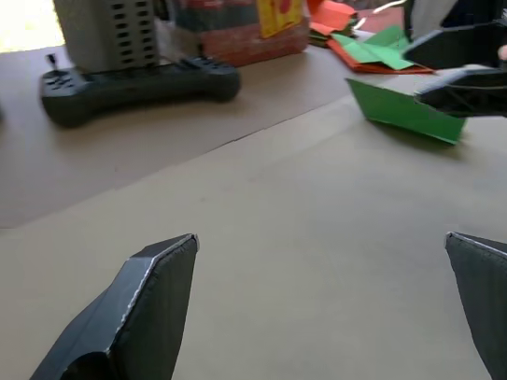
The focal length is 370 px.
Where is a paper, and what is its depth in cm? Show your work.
Pixel: (382, 105)
Endpoints: (355, 97), (462, 128)
Span in pixels = √((462 - 355)² + (128 - 97)²) = 111 px
True span ≈ 11.1 cm
Distance = focal length · true span / span in pixels = 370 · 11.1 / 111 = 37.0 cm
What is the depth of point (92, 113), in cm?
36.0
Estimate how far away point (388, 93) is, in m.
0.36
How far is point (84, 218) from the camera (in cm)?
24.6
